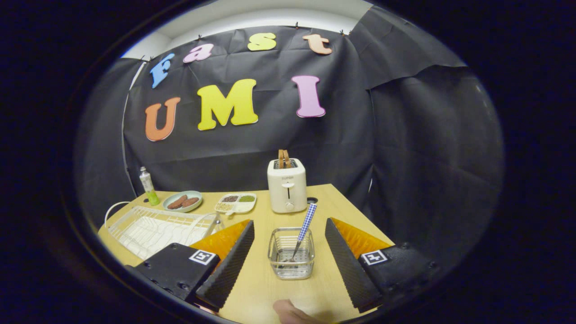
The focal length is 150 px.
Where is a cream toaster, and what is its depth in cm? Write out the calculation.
Position in the image: (286, 178)
Edges: (268, 187), (306, 184)
Apparent size = √((306 - 268)² + (187 - 184)²) = 38 px
Real size ≈ 11.9 cm
Distance = focal length × real size / apparent size = 150 × 11.9 / 38 = 47.0 cm
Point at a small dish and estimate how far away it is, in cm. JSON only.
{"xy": [192, 194], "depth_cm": 60.3}
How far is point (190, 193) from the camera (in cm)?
60.5
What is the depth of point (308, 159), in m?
0.812
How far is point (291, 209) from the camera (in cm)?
45.4
